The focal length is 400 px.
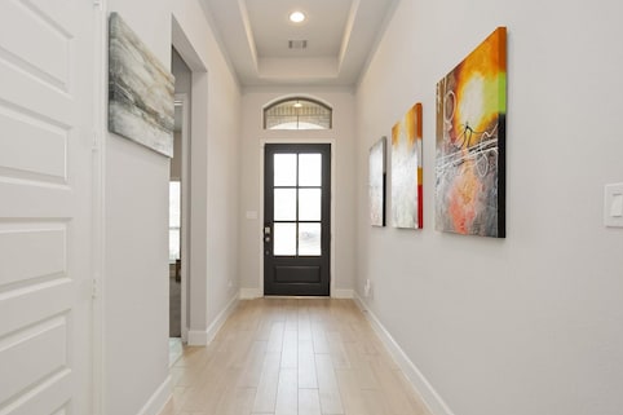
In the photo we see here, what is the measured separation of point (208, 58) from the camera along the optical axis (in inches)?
146

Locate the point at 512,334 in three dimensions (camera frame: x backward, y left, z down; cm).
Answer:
(-153, -75, 48)

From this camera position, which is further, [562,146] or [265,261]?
[265,261]

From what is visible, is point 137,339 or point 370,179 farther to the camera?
point 370,179

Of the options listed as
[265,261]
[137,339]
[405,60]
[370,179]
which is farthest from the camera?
[265,261]

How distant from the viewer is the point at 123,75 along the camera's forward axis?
1754mm

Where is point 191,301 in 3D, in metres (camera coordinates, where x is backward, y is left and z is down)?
(-3.53, 1.09, 0.86)

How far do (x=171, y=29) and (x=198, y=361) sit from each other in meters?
2.42

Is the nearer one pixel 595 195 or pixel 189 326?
pixel 595 195

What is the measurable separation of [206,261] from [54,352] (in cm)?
230

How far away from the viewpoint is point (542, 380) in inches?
52.6

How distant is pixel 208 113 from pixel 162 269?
6.16 ft

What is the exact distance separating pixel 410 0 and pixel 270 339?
2.99 m

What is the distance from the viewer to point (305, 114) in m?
5.79

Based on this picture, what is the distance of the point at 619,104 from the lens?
105 centimetres

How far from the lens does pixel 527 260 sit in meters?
1.44

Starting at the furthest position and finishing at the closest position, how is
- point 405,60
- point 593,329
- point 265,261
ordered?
point 265,261, point 405,60, point 593,329

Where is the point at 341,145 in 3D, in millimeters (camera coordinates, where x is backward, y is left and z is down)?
(-5675, -409, -858)

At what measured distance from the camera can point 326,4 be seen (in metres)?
3.98

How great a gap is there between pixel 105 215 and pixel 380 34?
3.34 m

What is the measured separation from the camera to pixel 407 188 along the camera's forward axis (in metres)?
2.88

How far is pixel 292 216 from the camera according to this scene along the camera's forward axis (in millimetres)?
5614

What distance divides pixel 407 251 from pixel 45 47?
247 centimetres
